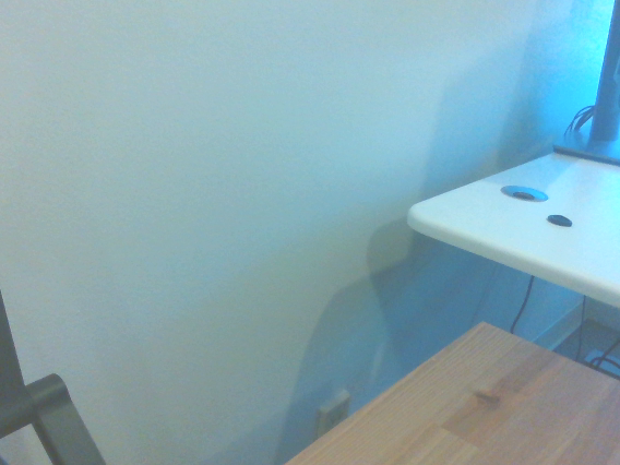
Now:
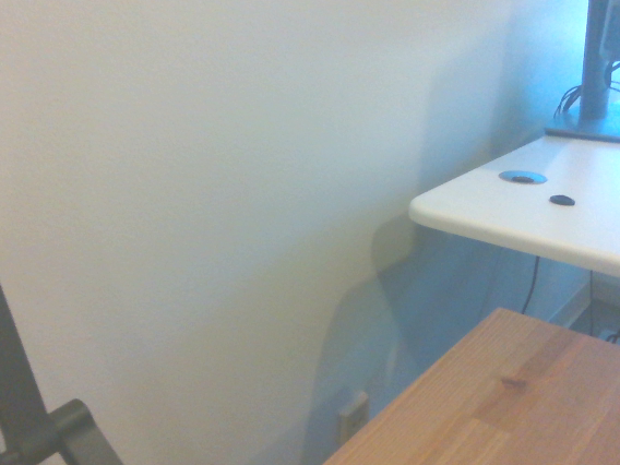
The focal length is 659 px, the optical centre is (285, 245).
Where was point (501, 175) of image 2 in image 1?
[503, 189]
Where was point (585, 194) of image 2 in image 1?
[583, 216]
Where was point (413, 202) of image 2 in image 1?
[412, 209]
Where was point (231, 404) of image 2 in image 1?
[213, 390]
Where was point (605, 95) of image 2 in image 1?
[617, 118]
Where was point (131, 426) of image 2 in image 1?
[110, 402]
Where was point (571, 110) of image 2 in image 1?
[582, 130]
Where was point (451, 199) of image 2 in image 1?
[450, 208]
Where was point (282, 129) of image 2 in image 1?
[288, 123]
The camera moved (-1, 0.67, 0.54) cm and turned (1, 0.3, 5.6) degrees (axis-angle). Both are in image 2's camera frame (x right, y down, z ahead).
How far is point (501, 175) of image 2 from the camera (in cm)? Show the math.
Same point in image 1: (503, 189)
Lens distortion: small
With the camera's turn undone = (503, 189) rotated by (-1, -0.3, -5.6) degrees = (493, 180)
Disparity in x = 493 - 501 = -8 px, too small to triangulate
Depth by eye ~ 99.0 cm
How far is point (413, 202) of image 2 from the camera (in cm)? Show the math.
Same point in image 1: (412, 209)
Lens distortion: small
With the camera's turn undone = (412, 209) rotated by (-1, -0.3, -5.6) degrees = (405, 209)
Disparity in x = 405 - 413 = -8 px, too small to triangulate
Depth by eye ~ 88.0 cm
